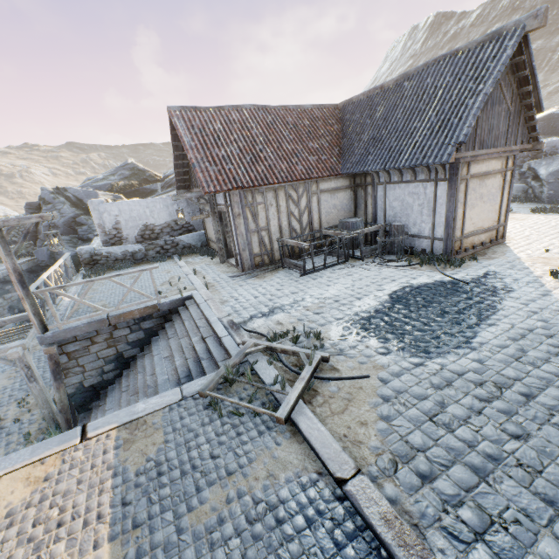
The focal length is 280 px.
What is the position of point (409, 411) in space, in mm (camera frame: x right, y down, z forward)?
(1711, 1746, 3688)

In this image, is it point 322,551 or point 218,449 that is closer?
point 322,551

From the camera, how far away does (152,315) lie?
8.59 meters

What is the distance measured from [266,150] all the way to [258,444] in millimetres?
9706

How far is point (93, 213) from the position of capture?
43.7 feet

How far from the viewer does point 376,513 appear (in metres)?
2.61

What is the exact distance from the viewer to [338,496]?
9.39 ft

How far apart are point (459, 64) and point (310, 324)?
29.0ft

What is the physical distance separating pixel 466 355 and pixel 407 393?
144cm

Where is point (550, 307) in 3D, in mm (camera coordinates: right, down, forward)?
(5454, 553, 5621)

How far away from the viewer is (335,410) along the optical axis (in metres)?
3.85

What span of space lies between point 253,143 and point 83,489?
34.3ft

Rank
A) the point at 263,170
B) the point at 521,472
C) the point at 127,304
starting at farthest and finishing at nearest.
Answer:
the point at 263,170 → the point at 127,304 → the point at 521,472

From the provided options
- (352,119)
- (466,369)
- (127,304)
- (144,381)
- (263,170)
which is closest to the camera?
(466,369)

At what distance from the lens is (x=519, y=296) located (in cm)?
618

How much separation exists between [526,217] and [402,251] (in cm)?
810

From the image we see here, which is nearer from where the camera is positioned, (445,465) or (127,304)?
(445,465)

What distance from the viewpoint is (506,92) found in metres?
8.05

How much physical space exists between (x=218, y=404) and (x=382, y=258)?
294 inches

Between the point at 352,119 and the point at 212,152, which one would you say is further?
the point at 352,119

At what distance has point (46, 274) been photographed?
8.85 meters

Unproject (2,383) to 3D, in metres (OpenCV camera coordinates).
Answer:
(-11.29, 4.22, 11.38)

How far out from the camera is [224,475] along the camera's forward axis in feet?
10.6
